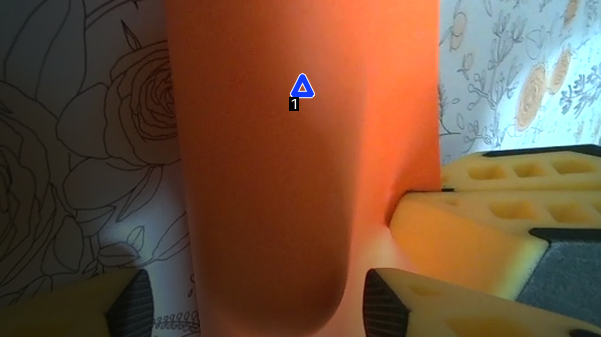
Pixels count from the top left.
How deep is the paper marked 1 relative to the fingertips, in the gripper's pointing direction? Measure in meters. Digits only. 0.008
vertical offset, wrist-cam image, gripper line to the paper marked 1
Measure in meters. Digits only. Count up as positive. 0.043
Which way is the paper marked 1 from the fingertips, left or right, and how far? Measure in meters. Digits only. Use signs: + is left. -0.008
